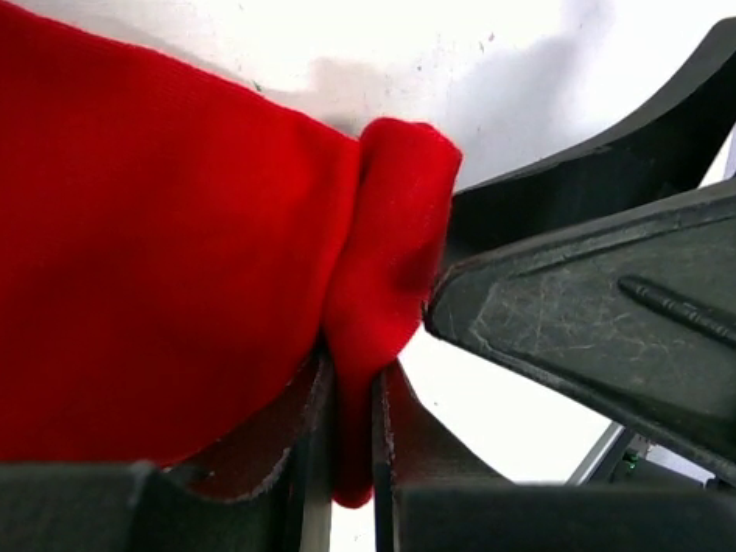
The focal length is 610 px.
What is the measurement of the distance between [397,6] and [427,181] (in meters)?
0.059

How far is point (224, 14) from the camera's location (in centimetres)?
12.0

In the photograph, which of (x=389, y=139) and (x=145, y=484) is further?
(x=389, y=139)

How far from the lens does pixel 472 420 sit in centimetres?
25.9

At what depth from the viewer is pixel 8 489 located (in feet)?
0.112

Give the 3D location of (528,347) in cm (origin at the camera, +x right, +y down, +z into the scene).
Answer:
(2.9, 1.3, 10.9)

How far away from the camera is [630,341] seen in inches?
4.35

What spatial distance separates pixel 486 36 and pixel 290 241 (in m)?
0.111

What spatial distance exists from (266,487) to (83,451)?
0.167ft

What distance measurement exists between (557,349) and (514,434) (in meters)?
0.211

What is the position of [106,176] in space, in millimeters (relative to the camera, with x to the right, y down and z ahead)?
(-41, -16, 96)

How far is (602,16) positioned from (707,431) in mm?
206

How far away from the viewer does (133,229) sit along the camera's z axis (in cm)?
10.1

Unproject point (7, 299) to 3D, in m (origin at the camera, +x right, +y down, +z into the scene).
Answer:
(-0.052, 0.003, 0.088)

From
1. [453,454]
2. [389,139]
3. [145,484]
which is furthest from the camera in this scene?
[389,139]

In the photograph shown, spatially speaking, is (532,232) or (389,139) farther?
(532,232)

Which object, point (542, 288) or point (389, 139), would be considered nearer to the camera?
point (542, 288)

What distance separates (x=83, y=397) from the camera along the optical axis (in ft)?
0.325

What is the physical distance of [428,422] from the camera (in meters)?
0.097

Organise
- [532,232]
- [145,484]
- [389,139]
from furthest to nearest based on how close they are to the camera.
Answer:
[532,232]
[389,139]
[145,484]

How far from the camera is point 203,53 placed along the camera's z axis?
0.118 metres

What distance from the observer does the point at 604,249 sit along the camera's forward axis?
0.342ft

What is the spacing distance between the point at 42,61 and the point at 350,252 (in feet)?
0.214
